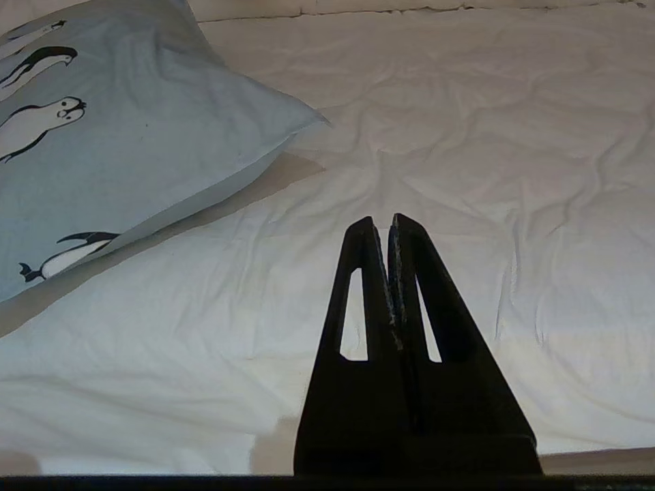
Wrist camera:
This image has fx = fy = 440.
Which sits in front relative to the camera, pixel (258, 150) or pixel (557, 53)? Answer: pixel (258, 150)
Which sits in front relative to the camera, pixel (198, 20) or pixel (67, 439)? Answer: pixel (67, 439)
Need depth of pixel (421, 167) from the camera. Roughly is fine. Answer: 23 inches
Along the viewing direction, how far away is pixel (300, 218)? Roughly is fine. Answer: 20 inches
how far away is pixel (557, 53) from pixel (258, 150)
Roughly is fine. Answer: 29 inches
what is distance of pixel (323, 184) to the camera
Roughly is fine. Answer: 22 inches
